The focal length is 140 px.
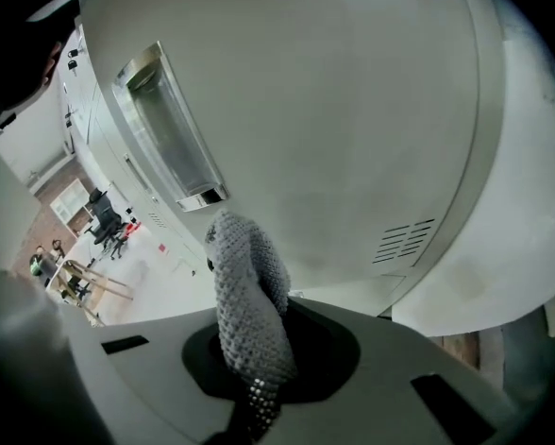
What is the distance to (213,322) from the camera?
6.4 cm

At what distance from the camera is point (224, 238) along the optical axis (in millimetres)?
69

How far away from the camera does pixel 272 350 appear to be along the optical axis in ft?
0.172

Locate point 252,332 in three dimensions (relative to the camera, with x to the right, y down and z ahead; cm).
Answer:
(-1.1, 4.8, 5.3)

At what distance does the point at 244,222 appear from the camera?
0.076 metres

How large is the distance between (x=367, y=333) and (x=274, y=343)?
0.149 ft

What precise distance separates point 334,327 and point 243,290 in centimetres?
5.0

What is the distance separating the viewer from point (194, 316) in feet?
0.222

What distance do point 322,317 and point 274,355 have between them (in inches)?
1.26

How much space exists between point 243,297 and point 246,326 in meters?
0.013

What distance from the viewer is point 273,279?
8.3 cm

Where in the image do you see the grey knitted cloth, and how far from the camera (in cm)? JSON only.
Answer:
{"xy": [246, 291], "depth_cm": 6.2}

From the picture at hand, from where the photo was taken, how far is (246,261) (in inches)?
2.75

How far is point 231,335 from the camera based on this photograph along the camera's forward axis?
2.00 inches

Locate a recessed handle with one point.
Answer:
[166,122]

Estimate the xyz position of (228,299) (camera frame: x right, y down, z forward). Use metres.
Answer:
(-0.021, 0.034, 0.057)
